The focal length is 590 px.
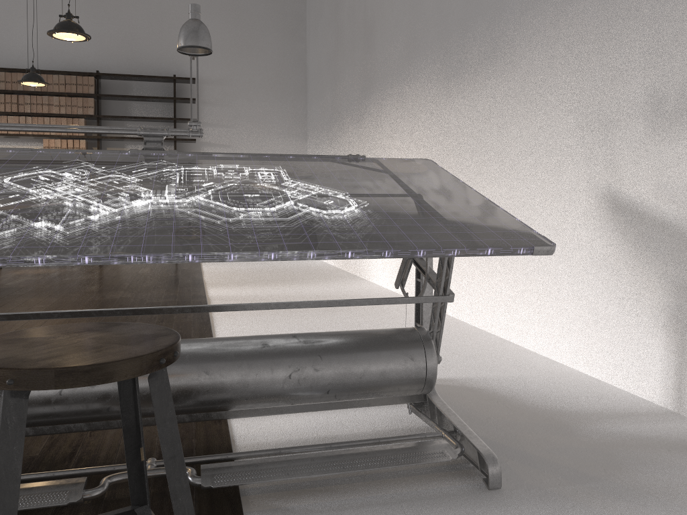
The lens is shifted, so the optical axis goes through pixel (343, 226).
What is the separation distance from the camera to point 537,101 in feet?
9.58

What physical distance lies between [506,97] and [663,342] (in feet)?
5.11

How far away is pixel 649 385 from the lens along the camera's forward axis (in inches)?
87.5

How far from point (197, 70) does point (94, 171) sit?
2.11ft

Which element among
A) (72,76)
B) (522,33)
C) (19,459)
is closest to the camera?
(19,459)

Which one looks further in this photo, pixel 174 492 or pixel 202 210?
pixel 202 210

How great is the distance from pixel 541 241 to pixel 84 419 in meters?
1.26

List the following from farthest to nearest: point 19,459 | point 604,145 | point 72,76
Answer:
1. point 72,76
2. point 604,145
3. point 19,459

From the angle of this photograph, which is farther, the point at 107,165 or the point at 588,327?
the point at 588,327

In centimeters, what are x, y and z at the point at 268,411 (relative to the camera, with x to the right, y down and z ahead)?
(-23, 57, 184)

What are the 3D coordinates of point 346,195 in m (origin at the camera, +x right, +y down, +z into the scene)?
(0.01, -0.09, 1.81)

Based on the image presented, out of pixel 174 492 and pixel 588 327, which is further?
pixel 588 327

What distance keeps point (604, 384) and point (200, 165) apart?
71.5 inches

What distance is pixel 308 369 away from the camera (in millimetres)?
1600

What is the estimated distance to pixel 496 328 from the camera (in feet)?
10.9

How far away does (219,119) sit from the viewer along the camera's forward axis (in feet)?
27.5

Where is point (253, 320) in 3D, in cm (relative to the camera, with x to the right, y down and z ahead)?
(-57, 60, 375)

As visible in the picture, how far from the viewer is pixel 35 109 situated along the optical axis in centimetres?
757

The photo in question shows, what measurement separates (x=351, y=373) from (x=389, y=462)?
0.25 meters

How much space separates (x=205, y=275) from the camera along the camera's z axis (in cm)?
609

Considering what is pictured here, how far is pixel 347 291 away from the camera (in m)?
5.02

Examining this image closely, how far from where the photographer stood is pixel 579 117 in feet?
8.55

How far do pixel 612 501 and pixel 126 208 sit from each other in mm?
1430
